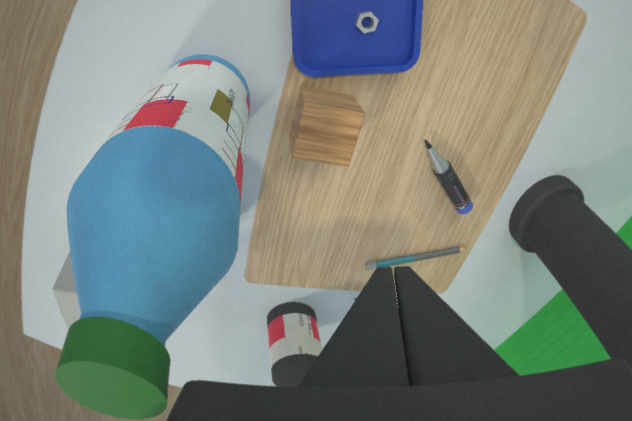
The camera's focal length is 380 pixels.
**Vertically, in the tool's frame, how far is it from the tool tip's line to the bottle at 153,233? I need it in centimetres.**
4.2 cm up in the tool frame.

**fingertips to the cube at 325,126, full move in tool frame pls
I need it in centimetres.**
3.6 cm left, 5.0 cm up and 8.8 cm forward in the gripper frame.

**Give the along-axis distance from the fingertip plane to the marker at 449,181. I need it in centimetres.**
15.0 cm forward.

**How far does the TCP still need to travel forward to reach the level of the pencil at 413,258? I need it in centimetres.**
Looks like 17.9 cm.

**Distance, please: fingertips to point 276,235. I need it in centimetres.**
Estimated at 17.5 cm.

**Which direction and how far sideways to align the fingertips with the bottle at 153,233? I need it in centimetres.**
Estimate: 7.1 cm left.

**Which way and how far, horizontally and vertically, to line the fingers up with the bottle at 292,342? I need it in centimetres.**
7.9 cm left and 14.3 cm down to line up with the bottle at 292,342.

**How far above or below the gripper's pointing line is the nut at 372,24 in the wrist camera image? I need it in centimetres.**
11.5 cm up.

